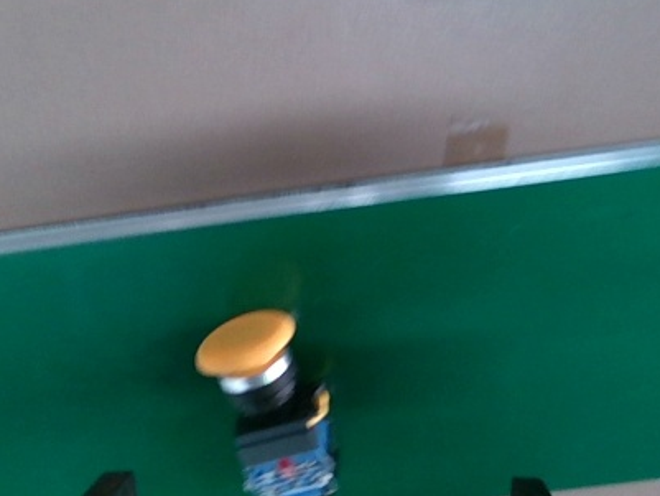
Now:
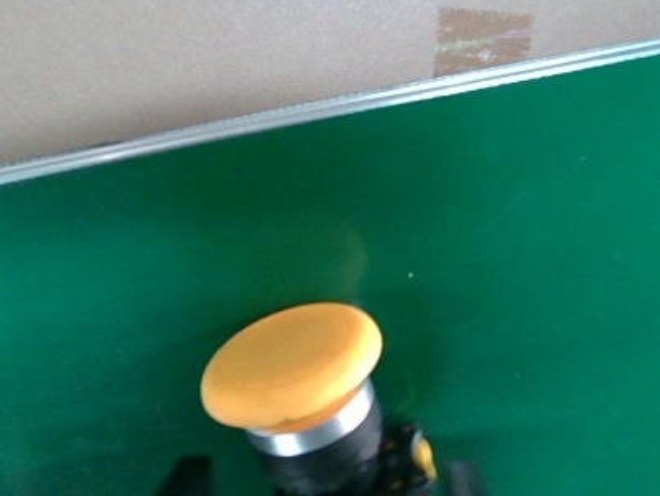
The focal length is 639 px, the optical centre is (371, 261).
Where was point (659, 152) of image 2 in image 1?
[559, 227]
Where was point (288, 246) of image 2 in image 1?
[350, 267]
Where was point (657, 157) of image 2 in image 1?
[558, 230]
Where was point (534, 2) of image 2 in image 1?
[510, 117]
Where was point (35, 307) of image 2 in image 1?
[210, 291]
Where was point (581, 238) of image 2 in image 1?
[515, 272]
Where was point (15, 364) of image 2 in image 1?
[195, 322]
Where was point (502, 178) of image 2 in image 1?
[470, 237]
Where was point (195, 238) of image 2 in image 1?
[300, 259]
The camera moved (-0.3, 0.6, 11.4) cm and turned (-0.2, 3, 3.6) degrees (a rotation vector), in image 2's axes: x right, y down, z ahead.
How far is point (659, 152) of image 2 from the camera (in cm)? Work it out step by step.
Same point in image 1: (559, 227)
Lens distortion: small
Corrected for the turn = (559, 227) rotated by (0.2, -3, -3.6) degrees = (521, 215)
Shift in x = 521 - 659 = -138 px
Pixels from centre = 521 - 371 = 150 px
Depth = (focal length * move right - pixels from centre * move ahead) / shift = (639 * (-0.3) - 150 * 11.4) / (-138) = (-191.7 - 1710) / (-138) = -1901.7 / (-138) = 13.8 cm
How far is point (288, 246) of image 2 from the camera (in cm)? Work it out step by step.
Same point in image 1: (350, 267)
Lens distortion: small
Corrected for the turn = (350, 267) rotated by (0.2, -3, -3.6) degrees = (317, 267)
Shift in x = 317 - 288 = 29 px
Pixels from centre = 317 - 371 = -54 px
Depth = (focal length * move right - pixels from centre * move ahead) / shift = (639 * (-0.3) - (-54) * 11.4) / 29 = (-191.7 - (-615.6)) / 29 = 423.9 / 29 = 14.6 cm
